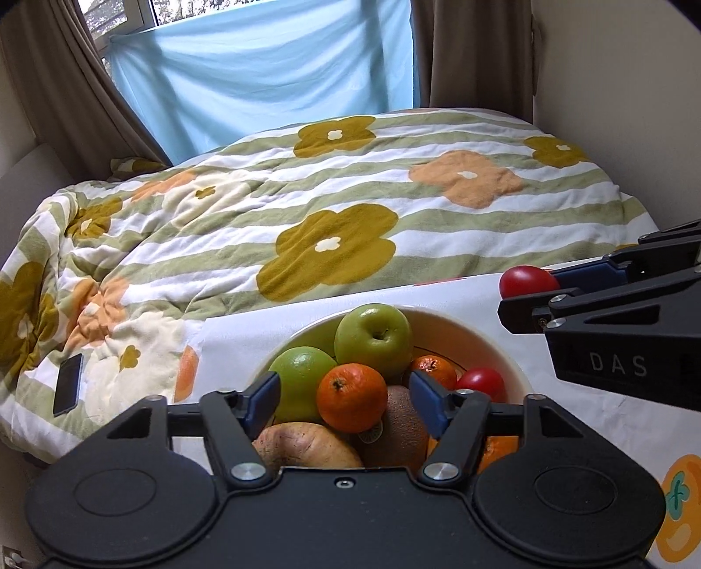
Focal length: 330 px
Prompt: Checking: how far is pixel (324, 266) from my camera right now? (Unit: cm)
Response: Around 57.6 cm.

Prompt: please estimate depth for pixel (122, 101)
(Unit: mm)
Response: Somewhere near 936 mm.

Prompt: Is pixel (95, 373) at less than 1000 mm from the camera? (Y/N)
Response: Y.

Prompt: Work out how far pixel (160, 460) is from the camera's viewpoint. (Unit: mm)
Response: It's roughly 59 mm from the lens.

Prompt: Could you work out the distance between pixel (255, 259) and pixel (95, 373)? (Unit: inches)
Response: About 16.2 in.

